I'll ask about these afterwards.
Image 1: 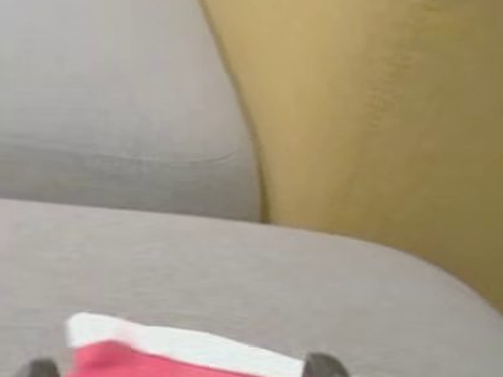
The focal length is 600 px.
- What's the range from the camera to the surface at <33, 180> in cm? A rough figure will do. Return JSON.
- {"answer_cm": 45}
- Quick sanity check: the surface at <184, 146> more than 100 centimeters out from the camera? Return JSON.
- {"answer": false}
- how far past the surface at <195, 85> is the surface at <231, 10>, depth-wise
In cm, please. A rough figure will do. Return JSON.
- {"answer_cm": 18}
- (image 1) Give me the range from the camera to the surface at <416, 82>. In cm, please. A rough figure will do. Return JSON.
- {"answer_cm": 44}
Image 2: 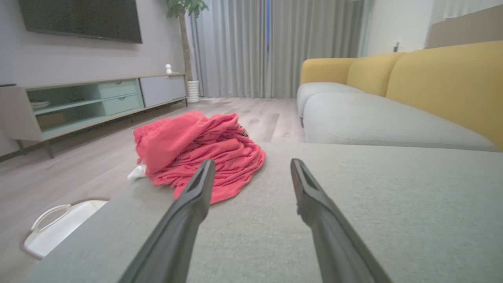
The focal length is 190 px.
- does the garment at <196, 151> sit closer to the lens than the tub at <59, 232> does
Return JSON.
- {"answer": true}
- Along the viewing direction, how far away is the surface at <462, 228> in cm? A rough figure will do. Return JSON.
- {"answer_cm": 21}
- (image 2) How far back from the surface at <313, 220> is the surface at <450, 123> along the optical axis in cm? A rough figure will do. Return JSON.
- {"answer_cm": 64}
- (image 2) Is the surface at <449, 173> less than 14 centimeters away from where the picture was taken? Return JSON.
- {"answer": false}
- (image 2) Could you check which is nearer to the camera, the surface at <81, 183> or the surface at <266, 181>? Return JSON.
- {"answer": "surface at <266, 181>"}
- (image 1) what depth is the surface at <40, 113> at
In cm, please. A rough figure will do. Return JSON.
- {"answer_cm": 47}
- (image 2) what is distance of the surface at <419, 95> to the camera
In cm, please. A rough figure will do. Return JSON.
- {"answer_cm": 109}
